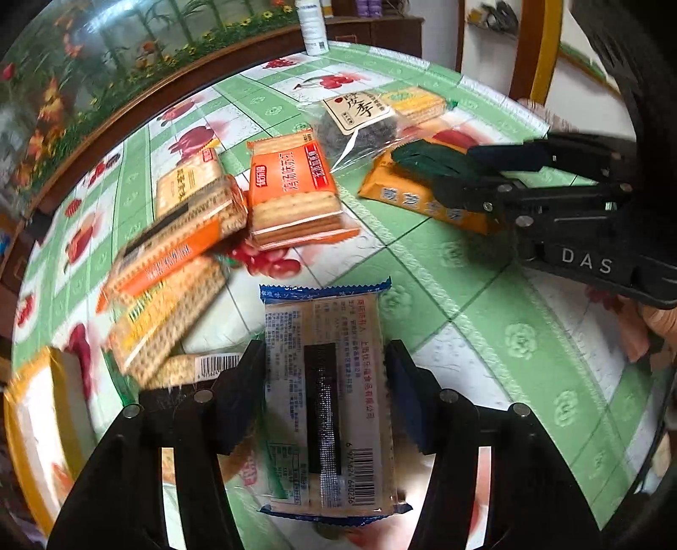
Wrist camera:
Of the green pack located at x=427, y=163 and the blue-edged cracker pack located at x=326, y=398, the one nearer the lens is the blue-edged cracker pack.
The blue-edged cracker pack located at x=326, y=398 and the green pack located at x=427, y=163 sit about 14 centimetres from each other.
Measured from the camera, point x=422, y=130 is 21 centimetres away.
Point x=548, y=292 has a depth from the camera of 12 centimetres.
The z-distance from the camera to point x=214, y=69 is 76 centimetres.
